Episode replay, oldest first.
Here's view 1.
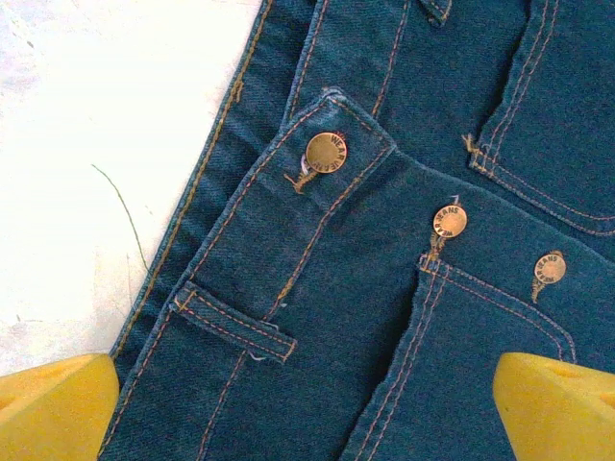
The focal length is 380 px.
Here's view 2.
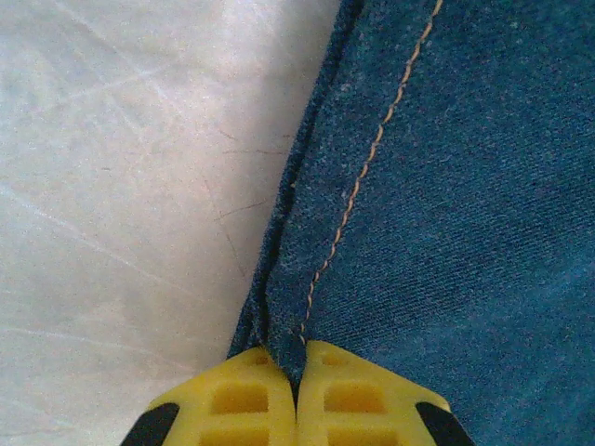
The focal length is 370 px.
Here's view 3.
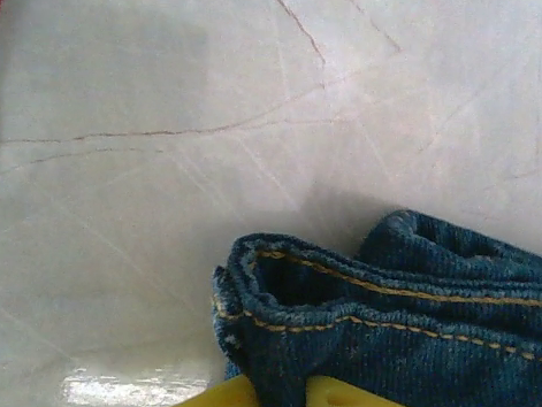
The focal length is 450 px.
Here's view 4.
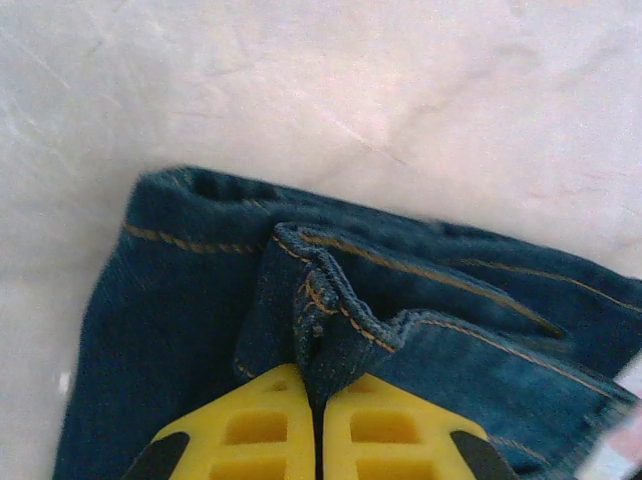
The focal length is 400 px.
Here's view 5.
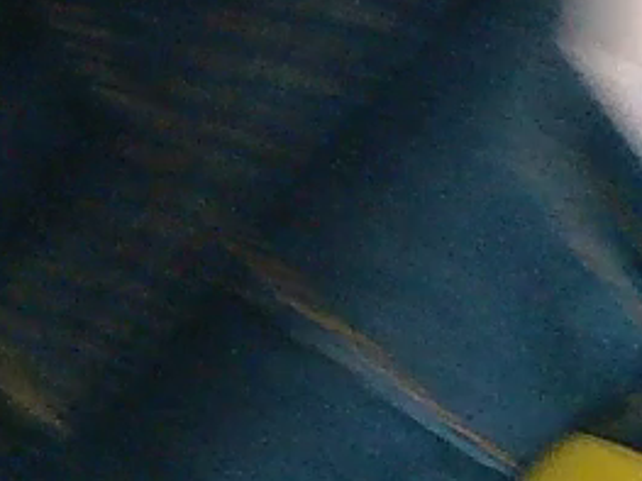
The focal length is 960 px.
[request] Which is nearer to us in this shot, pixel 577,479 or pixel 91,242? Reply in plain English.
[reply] Should be pixel 91,242.
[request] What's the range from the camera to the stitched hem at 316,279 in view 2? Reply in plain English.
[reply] It's roughly 3.2 inches from the lens.
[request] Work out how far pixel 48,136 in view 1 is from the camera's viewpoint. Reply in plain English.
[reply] Close to 5.5 inches.
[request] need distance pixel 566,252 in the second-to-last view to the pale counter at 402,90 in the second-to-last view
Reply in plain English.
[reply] 5.3 inches
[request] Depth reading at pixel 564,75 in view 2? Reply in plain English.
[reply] The depth is 3.1 inches.
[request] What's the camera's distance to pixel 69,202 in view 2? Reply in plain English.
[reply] Its depth is about 2.4 inches.
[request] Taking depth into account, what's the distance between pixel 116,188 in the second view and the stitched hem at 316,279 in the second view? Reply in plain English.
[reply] 1.7 inches or so.
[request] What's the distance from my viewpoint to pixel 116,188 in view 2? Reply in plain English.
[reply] Roughly 2.4 inches.
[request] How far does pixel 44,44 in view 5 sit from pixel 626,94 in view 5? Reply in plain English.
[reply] Best guess: 5.6 inches.
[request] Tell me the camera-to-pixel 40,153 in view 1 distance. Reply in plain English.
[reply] About 5.5 inches from the camera.
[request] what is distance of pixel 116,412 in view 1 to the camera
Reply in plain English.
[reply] I'd say 5.7 inches.
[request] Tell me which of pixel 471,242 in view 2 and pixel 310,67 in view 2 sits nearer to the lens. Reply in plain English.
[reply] Going with pixel 310,67 in view 2.
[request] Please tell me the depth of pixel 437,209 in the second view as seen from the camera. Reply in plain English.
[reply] 3.3 inches, roughly.
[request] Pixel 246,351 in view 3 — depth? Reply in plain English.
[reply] It's roughly 3.2 inches from the lens.
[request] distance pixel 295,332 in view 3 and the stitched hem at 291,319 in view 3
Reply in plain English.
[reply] It's about 0.1 inches.
